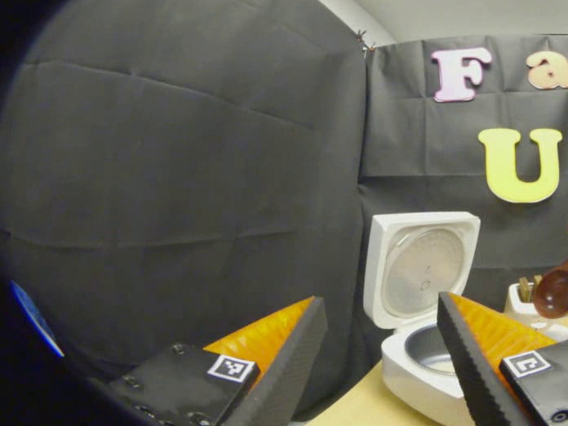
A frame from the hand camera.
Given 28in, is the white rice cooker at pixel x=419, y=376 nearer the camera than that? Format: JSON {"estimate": true}
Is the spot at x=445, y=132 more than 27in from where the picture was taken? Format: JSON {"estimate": true}
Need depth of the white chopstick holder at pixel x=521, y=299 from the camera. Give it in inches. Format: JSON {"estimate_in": 16.1}
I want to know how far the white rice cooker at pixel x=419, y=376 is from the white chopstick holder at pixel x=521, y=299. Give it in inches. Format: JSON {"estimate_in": 15.3}
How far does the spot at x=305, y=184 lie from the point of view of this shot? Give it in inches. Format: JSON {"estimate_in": 36.6}
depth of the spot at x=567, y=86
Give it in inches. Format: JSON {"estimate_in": 17.7}
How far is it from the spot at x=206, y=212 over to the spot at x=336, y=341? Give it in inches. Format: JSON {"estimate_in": 32.5}
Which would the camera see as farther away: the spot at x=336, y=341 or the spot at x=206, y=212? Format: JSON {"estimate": "spot at x=336, y=341"}
